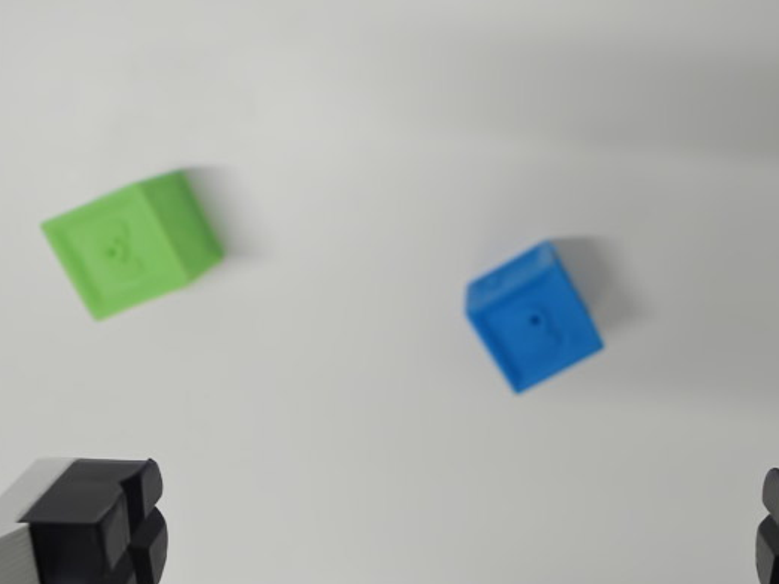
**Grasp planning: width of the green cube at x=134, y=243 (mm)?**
54 millimetres

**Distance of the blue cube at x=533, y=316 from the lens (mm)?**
386 millimetres

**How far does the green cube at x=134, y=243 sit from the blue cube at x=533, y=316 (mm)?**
202 millimetres

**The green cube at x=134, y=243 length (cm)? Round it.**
8 centimetres

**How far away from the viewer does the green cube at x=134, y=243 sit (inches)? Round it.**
15 inches

